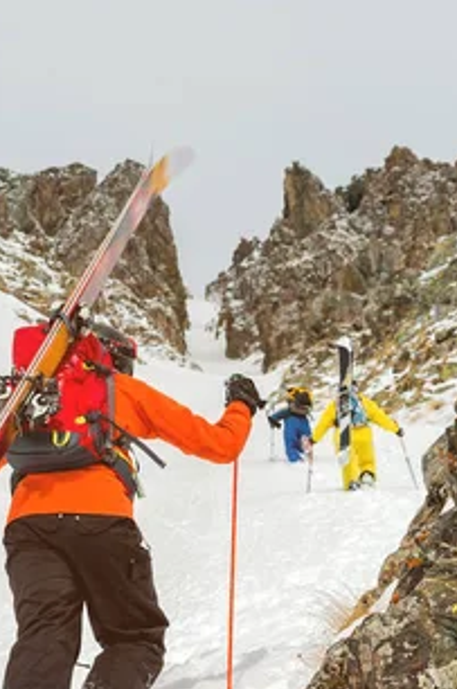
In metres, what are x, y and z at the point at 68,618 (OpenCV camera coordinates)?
(-0.82, 1.40, 4.13)

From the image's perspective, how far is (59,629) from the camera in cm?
403

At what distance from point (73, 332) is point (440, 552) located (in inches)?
95.4

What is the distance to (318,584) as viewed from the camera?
22.8 ft

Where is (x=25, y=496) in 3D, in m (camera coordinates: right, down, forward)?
(-1.11, 0.83, 4.42)

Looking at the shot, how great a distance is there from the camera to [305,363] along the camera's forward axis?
56860mm

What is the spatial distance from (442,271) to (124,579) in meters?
36.1

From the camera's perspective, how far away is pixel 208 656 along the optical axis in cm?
541

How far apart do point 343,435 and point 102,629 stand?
28.6 feet

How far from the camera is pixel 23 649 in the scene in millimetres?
3903

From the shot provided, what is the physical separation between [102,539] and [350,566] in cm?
375

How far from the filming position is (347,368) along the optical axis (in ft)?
48.2

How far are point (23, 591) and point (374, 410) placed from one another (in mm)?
9221

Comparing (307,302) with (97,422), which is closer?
(97,422)

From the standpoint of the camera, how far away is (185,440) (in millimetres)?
4830

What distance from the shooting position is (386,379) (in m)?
29.9

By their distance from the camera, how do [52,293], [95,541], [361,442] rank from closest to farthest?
[95,541] → [361,442] → [52,293]

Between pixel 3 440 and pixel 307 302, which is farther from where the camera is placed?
pixel 307 302

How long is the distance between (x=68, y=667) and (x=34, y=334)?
6.17 feet

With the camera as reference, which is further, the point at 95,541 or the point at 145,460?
the point at 145,460

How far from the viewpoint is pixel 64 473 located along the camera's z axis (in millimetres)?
4423

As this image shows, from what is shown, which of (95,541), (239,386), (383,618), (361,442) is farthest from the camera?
(361,442)

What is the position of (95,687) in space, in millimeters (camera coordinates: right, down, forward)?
(-650, 1682, 3957)
